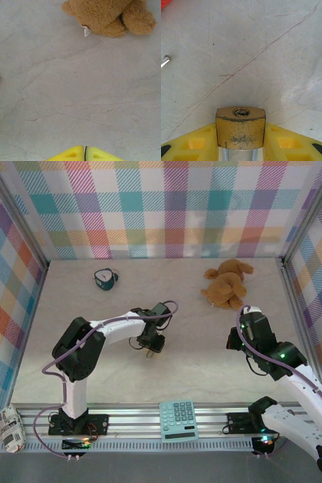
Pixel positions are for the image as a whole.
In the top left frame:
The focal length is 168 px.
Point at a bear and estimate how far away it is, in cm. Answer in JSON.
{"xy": [110, 10], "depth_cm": 29.5}
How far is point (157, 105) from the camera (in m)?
0.288
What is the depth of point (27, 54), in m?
0.377
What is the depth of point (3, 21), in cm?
42.8
